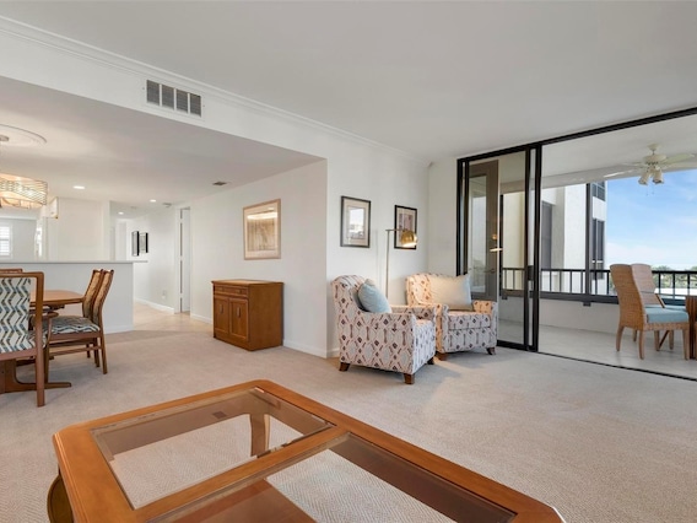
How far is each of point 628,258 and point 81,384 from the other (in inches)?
309

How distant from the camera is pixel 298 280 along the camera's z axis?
452cm

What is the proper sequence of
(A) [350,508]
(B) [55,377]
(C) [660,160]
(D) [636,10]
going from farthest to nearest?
(C) [660,160]
(B) [55,377]
(D) [636,10]
(A) [350,508]

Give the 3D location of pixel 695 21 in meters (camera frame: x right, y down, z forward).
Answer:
(2.13, -1.47, 2.22)

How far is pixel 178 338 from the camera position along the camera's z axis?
16.6ft

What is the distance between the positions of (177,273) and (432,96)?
630 cm

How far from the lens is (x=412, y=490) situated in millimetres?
1155

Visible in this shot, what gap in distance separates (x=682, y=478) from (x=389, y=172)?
3.96m

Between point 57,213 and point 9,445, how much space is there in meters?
6.11

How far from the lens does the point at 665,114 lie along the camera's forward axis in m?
3.55

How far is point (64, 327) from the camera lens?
327cm

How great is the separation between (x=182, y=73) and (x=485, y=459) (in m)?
3.39

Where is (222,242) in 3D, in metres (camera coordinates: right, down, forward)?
(-2.08, -0.32, 6.07)

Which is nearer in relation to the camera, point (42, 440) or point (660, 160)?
point (42, 440)

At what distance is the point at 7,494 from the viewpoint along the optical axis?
1.67 meters

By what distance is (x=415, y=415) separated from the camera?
2509mm

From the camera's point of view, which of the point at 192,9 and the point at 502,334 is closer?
the point at 192,9

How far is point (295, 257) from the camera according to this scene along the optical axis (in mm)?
4577

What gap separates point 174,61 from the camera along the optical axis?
2709 millimetres

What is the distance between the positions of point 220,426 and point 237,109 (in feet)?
8.70

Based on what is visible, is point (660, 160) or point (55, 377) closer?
point (55, 377)

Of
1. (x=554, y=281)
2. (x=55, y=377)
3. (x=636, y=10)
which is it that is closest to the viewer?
(x=636, y=10)

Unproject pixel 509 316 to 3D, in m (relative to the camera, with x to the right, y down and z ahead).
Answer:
(2.07, 0.70, 4.65)
